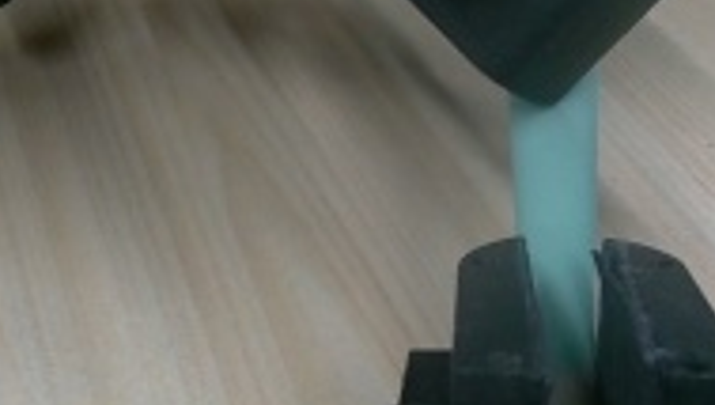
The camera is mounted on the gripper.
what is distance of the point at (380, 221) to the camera 17 centimetres
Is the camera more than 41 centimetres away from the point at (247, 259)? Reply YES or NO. NO
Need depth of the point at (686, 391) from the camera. 6 centimetres
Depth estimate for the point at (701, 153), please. 16 centimetres
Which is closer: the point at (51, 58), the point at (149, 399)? The point at (149, 399)
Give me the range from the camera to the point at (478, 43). 11 centimetres
